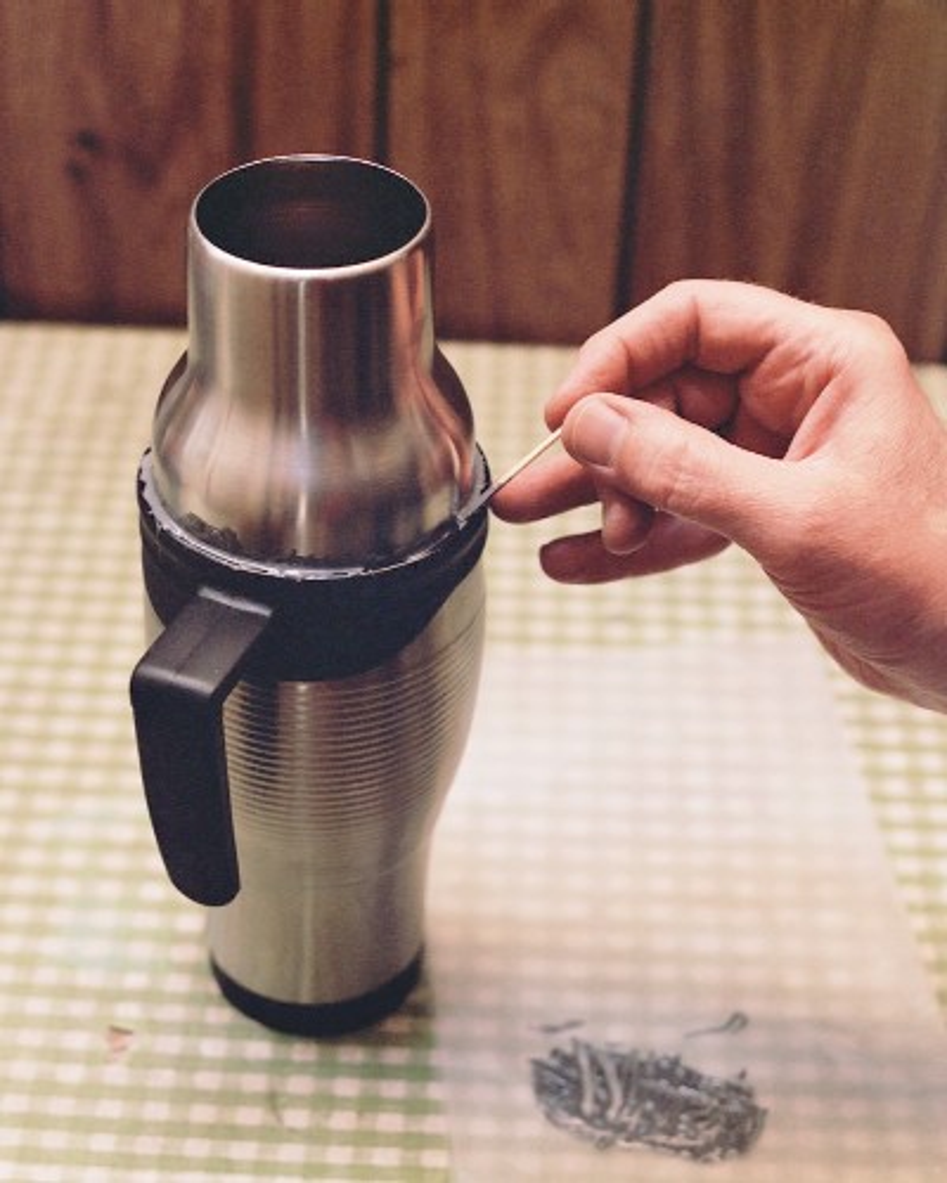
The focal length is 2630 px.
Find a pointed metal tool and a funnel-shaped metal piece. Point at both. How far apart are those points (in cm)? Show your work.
Pointed metal tool: at (505, 479), depth ≈ 73.5 cm
Funnel-shaped metal piece: at (311, 370), depth ≈ 67.5 cm
Gap in the image plane ≈ 5.7 cm
Depth gap = 73.5 − 67.5 = 6.0 cm
Straight-line distance = √(gap in the image plane² + depth gap²) = √(5.7² + 6.0²) = 8.3 cm
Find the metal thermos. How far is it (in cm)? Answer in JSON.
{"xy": [311, 590], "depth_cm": 68.9}
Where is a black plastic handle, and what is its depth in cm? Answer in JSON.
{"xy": [195, 739], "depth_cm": 67.2}
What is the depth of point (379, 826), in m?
0.761
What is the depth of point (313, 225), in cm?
71.6
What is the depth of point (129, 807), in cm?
89.3
